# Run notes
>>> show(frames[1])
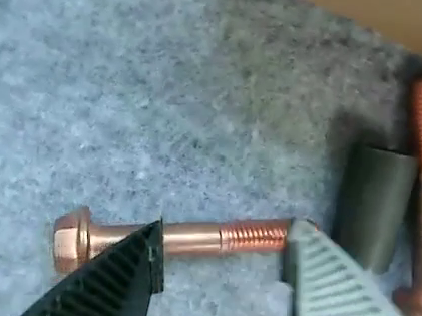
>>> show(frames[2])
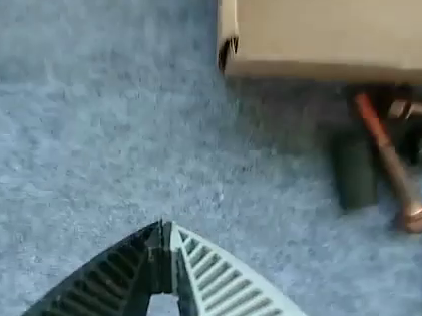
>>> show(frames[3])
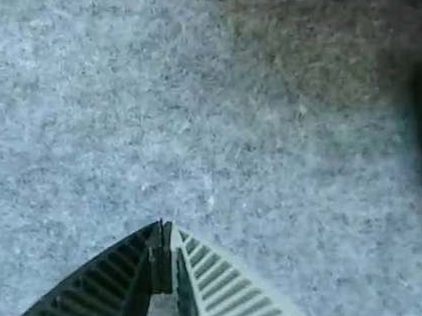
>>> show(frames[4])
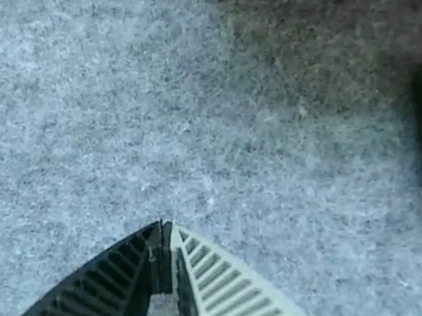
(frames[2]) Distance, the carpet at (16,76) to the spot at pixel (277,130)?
13.5 cm or so.

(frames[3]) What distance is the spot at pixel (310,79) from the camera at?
Roughly 12.5 cm from the viewpoint.

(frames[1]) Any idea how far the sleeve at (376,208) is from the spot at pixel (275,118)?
Looks like 3.6 cm.

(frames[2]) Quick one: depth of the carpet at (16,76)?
Roughly 22.8 cm from the viewpoint.

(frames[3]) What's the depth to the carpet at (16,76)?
Looks like 12.5 cm.

